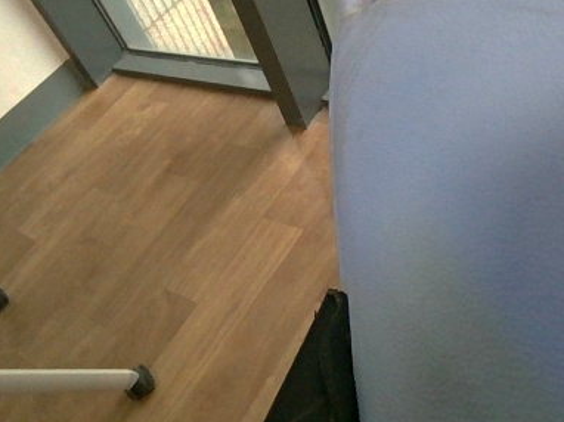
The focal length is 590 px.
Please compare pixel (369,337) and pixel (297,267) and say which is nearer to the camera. Pixel (369,337)
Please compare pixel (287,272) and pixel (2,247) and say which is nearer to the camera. Pixel (287,272)
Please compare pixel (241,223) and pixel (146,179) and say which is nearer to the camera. Pixel (241,223)
